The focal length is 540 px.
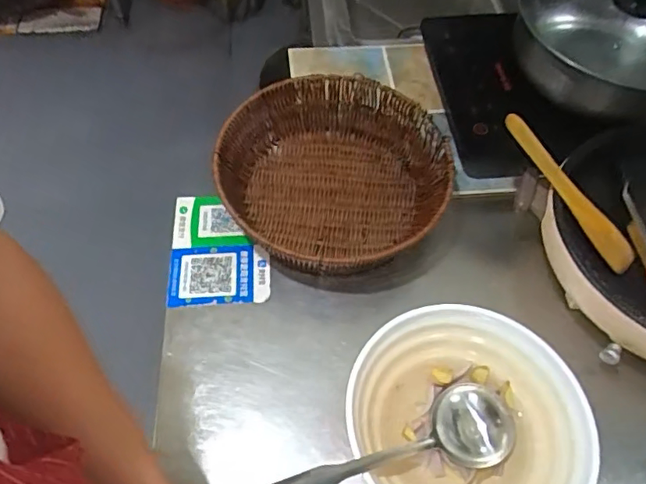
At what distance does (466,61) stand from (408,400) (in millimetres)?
483

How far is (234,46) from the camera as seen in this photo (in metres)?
1.827

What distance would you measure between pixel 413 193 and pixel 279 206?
0.174 metres

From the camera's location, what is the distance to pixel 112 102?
2023 mm

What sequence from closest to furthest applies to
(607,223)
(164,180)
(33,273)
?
(33,273), (607,223), (164,180)

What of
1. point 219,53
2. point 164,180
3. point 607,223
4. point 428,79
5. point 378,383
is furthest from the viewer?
point 164,180

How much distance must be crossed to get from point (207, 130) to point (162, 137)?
19.5 centimetres

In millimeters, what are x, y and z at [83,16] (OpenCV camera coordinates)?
(-861, -811, 1907)

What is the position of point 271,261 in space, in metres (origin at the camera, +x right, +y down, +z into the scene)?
(-0.063, 0.024, 0.665)

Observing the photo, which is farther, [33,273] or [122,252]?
[122,252]

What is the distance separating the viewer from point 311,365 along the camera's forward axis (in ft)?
1.934

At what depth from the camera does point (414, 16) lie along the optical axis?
1184 mm

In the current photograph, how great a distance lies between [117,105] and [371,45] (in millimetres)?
1467

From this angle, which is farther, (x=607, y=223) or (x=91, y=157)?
(x=91, y=157)

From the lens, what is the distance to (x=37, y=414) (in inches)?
14.63

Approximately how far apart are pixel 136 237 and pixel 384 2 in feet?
4.729

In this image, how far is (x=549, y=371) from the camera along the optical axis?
1.707 feet

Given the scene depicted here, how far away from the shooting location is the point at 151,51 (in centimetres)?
193.4

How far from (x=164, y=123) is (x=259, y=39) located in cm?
53.2

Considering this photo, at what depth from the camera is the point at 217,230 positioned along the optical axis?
2.304 feet

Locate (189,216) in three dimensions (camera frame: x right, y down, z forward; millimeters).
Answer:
(-177, -34, 714)

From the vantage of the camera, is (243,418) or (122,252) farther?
(122,252)

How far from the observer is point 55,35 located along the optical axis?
1.868 meters
